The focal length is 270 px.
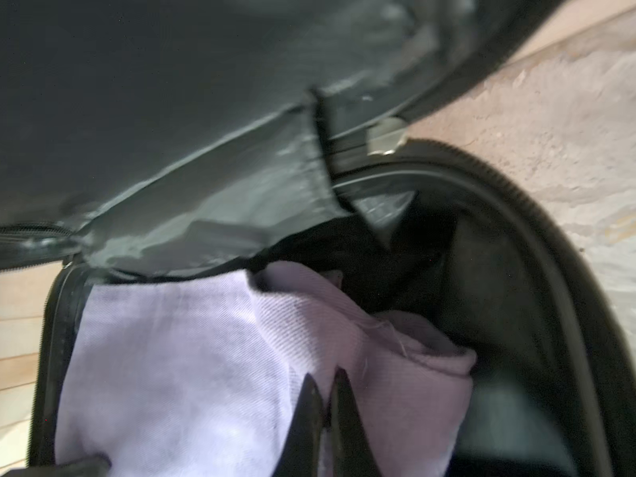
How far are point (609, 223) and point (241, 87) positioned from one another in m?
0.177

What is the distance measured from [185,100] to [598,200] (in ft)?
0.624

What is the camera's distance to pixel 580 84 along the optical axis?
140mm

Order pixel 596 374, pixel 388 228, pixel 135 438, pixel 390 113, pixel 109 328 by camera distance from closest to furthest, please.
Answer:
1. pixel 596 374
2. pixel 390 113
3. pixel 388 228
4. pixel 135 438
5. pixel 109 328

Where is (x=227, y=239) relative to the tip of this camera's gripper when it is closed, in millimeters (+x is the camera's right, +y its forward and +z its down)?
(-47, 44, -48)

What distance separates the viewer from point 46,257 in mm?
235

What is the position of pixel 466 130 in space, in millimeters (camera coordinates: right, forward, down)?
(95, 169, -65)

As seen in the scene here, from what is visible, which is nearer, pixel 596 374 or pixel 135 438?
pixel 596 374

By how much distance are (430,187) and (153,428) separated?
0.238 metres

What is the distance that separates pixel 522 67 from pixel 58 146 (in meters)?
0.232

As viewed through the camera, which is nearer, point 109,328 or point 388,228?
point 388,228

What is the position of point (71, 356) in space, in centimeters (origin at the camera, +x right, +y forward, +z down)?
(-22.7, 24.8, 10.2)

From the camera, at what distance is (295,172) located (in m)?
0.099

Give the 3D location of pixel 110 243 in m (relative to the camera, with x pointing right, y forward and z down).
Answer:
(-0.140, 0.180, 0.003)

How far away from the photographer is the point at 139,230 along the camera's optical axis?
0.519 ft

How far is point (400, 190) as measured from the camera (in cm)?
9.7

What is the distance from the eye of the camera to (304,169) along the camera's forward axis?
97 millimetres

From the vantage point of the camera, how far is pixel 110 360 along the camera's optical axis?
8.87 inches

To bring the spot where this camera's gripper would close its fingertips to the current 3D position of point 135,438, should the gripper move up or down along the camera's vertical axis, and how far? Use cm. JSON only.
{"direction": "down", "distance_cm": 9.0}

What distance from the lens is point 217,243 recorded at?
143 millimetres

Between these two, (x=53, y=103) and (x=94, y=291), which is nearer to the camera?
(x=53, y=103)

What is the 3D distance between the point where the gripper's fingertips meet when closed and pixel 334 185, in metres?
0.067

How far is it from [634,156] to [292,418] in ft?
0.613

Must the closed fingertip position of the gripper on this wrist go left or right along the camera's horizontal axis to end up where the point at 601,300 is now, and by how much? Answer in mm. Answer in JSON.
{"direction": "right", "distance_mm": 64}

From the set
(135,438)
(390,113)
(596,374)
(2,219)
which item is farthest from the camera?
(135,438)

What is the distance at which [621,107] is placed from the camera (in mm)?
131
